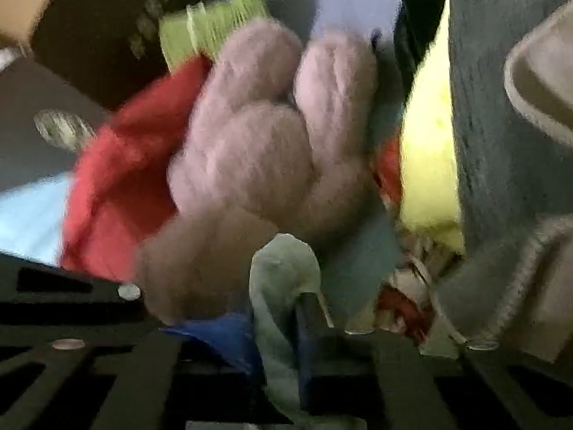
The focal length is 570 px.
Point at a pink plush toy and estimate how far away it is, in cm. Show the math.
Location: (259, 168)
Endpoints: (184, 146), (353, 218)
Size in the image = sqrt((353 - 184)**2 + (218 - 146)**2) = 184 px
Real size ~ 7.9 cm
Distance = focal length * real size / size in the image = 570 * 7.9 / 184 = 24.5 cm
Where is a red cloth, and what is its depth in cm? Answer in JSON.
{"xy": [118, 203], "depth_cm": 23.7}
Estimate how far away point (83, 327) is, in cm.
15.7
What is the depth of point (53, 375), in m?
0.08
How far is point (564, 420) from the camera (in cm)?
6.9
